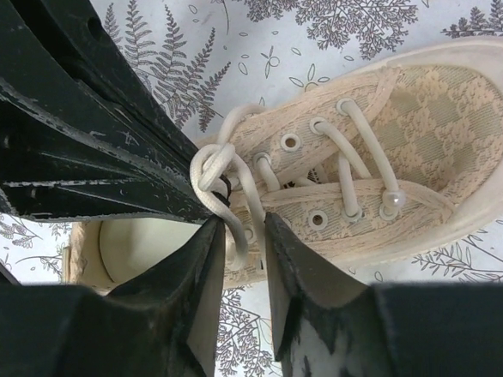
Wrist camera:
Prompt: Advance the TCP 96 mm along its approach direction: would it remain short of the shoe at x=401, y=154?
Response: no

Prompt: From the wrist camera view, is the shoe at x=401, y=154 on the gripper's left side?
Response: no

